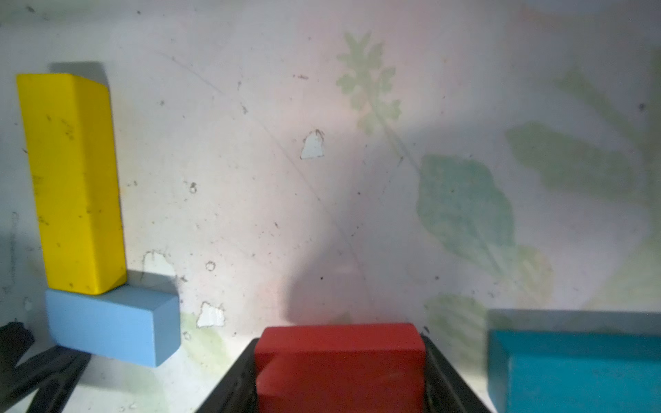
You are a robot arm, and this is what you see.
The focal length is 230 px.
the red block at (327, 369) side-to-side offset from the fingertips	left by 2 millimetres
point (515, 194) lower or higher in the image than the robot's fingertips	higher
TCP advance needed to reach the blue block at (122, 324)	10 millimetres
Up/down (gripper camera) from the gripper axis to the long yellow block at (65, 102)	up
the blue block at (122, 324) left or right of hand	left
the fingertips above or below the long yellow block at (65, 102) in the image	below
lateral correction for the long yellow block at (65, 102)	left
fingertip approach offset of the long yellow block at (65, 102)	40 millimetres
